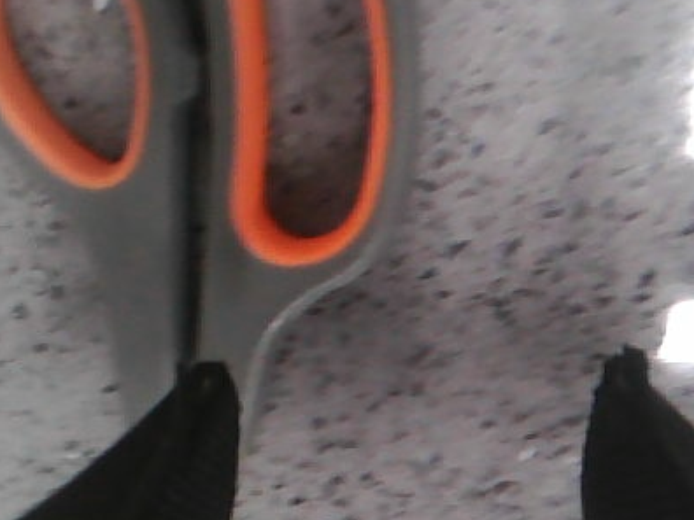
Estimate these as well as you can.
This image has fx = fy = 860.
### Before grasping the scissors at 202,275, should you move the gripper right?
nope

